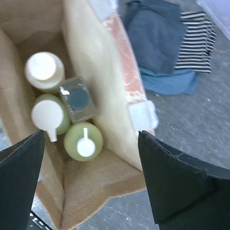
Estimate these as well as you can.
How far should the jaws open to grab the dark cap at (78, 99)? Reply in plain English.
Answer: Something like 3.2 centimetres.
Any idea how far the dark cap at (78, 99) is from the cream jar at (42, 69)? Reply in plain English.
Answer: Around 8.1 centimetres, point to point.
